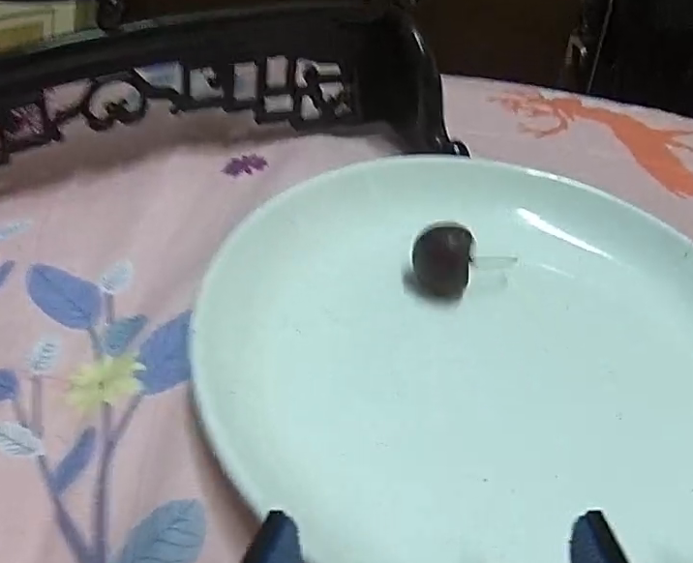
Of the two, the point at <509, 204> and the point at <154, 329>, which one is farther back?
point at <509, 204>

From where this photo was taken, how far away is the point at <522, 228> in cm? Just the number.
30.4

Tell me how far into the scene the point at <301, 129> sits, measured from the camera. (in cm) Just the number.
38.0

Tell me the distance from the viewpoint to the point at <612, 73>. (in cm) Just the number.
97.4

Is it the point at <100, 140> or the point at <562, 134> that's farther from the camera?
point at <562, 134>

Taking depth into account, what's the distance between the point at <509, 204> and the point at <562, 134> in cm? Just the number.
17.5

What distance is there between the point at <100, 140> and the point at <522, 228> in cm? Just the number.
26.9

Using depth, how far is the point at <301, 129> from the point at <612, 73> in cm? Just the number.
83.4

